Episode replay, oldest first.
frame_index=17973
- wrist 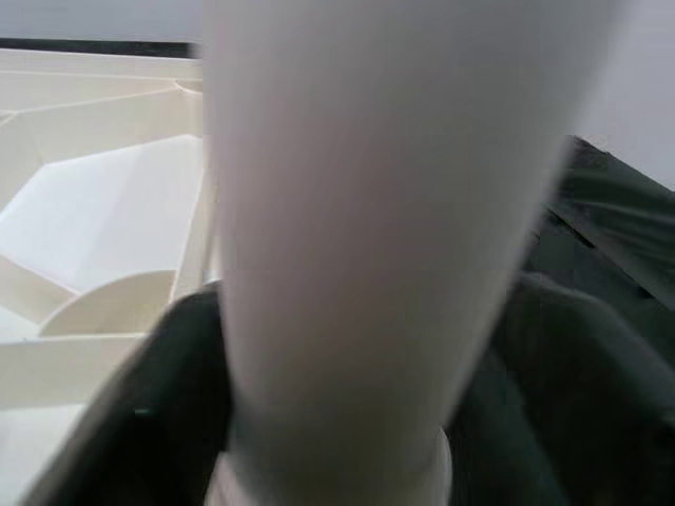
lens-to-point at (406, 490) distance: 75 millimeters
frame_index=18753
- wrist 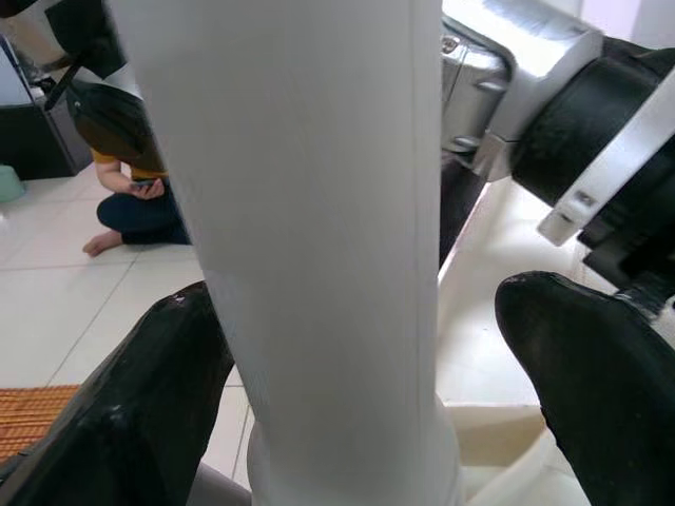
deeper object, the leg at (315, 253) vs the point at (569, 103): the point at (569, 103)
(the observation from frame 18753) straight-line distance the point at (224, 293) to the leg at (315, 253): 20 millimeters
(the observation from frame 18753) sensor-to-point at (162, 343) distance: 68 millimeters
